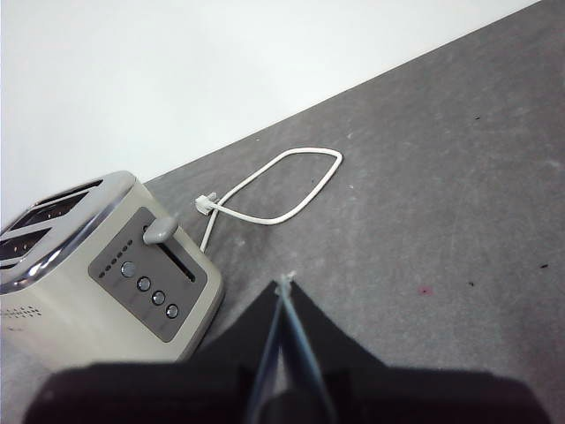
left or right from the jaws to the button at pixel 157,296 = Left
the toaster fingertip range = 256 millimetres
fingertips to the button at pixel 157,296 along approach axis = 203 millimetres
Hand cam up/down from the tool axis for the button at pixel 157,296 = Down
